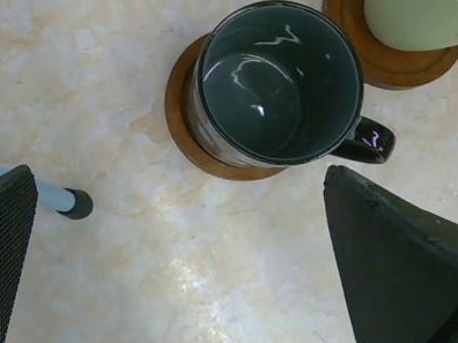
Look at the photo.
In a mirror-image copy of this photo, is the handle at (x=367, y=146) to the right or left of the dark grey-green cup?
Left
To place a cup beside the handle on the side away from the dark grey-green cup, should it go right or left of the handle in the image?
Right
